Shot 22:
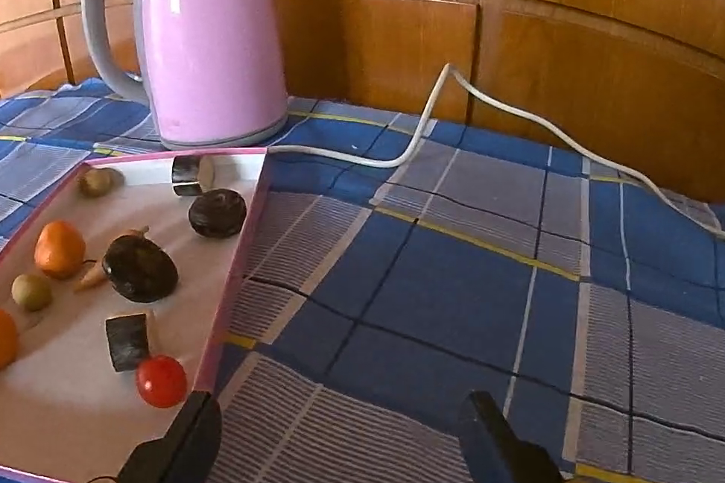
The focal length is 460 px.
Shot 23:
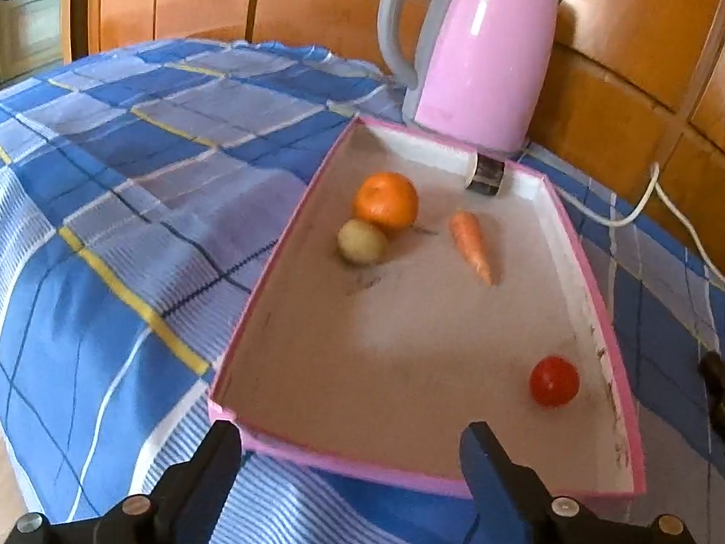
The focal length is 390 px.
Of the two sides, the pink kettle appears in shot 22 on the left.
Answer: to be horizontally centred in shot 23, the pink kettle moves left.
